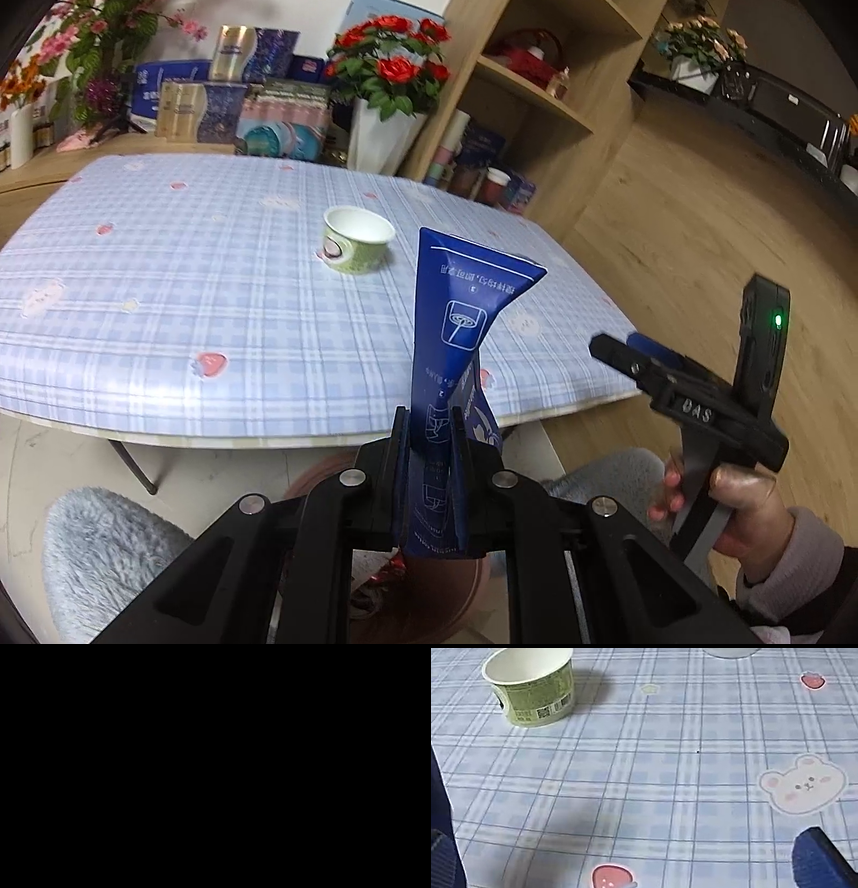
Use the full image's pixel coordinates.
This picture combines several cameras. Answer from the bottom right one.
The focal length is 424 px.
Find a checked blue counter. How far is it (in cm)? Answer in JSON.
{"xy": [762, 723], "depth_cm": 34.5}
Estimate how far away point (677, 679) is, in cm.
41.4
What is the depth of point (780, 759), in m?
0.308
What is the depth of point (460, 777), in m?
0.337
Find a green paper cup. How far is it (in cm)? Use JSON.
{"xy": [532, 682], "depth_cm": 34.7}
